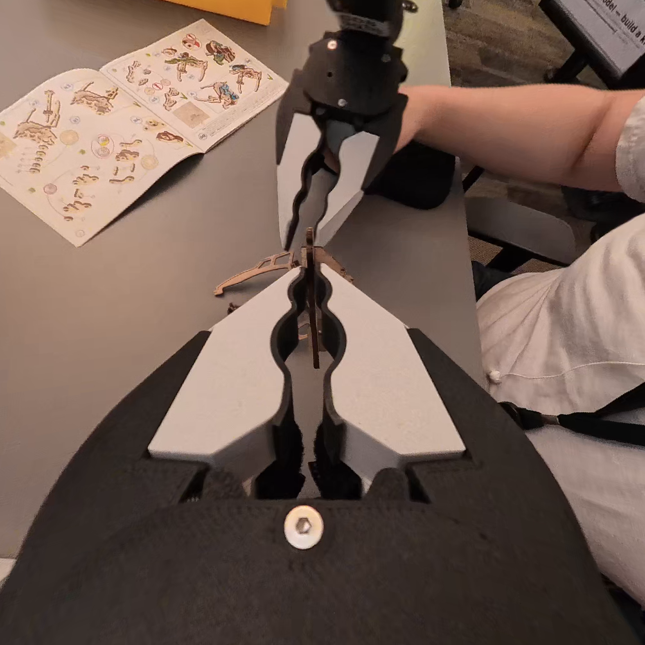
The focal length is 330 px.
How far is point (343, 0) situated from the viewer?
175 millimetres

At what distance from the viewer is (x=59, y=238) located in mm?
263

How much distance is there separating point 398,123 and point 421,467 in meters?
0.245

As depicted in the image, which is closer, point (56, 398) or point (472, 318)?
point (56, 398)

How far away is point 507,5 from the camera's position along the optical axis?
1987 mm

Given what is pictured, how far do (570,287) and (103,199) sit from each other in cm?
44.5

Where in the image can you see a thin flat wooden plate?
(311,313)

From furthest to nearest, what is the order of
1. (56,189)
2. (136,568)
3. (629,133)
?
(629,133) > (56,189) > (136,568)

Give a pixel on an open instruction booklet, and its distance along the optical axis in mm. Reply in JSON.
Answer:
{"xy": [120, 126], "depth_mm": 291}

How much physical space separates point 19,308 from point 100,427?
253mm

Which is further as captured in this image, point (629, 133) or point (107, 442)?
point (629, 133)

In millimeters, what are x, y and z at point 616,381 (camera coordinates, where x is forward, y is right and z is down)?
(271, 231, 44)

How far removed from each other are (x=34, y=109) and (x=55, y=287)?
6.91 inches

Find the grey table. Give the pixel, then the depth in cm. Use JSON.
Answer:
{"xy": [48, 351], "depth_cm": 24.0}

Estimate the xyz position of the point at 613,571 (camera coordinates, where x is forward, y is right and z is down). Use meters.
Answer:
(0.278, 0.224, 0.190)

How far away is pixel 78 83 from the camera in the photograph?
11.45 inches

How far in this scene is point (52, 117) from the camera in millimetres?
279

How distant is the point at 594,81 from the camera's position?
195.5cm

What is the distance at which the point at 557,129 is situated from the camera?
1.116 feet

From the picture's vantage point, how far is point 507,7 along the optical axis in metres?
1.982
